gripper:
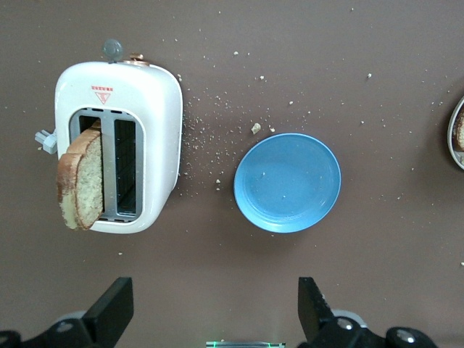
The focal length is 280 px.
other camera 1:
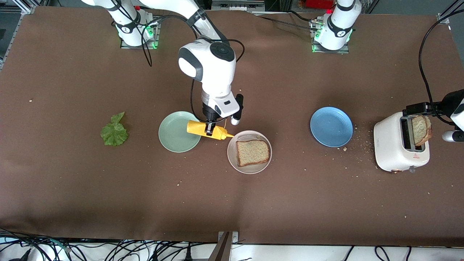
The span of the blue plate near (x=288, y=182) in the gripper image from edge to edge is 19.8 centimetres.
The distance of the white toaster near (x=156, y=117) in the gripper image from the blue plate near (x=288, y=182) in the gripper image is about 29.2 centimetres.
